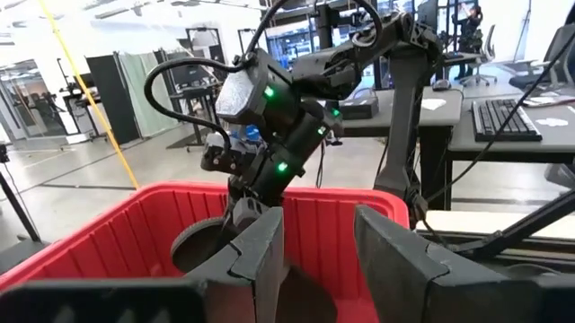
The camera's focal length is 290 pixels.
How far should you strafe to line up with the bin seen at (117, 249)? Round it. 11 in to the left.
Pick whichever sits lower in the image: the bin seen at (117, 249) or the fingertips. The bin seen at (117, 249).
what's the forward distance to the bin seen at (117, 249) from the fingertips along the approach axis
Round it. 11 in.
